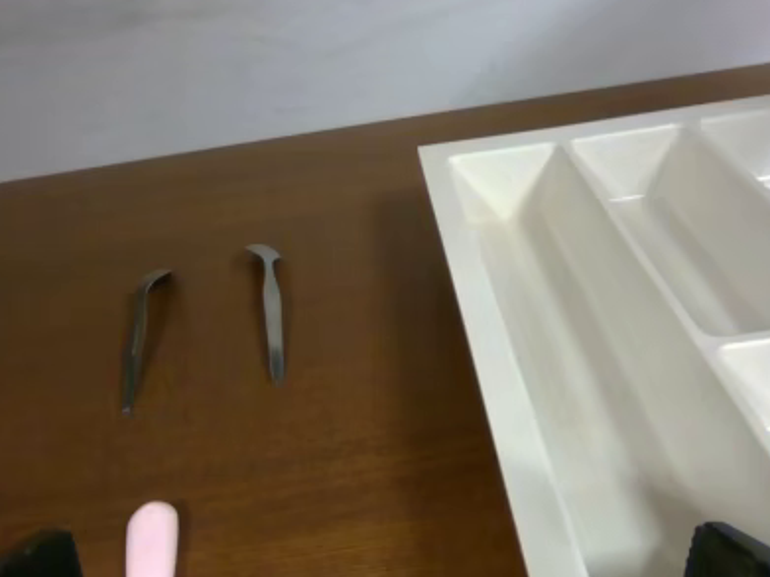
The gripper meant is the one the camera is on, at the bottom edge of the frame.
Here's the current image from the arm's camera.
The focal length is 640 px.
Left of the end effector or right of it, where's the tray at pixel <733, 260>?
Right.
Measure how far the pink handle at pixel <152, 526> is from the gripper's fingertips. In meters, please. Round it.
Approximately 0.21 m.
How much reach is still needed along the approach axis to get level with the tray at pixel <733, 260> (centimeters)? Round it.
Approximately 27 cm.
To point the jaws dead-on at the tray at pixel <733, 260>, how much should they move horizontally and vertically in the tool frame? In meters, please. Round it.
Right by 0.19 m; down by 0.05 m.
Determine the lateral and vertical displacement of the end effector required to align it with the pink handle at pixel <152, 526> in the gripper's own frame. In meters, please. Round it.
Left by 0.10 m; down by 0.12 m.
